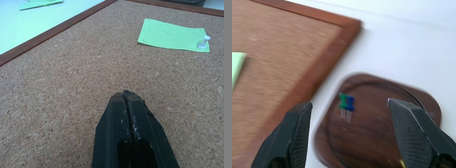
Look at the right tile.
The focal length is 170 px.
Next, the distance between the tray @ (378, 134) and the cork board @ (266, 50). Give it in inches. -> roughly 6.5in
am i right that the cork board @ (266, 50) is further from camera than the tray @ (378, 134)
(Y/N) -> Y
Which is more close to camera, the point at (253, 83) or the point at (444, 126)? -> the point at (444, 126)
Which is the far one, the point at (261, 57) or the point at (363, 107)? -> the point at (261, 57)
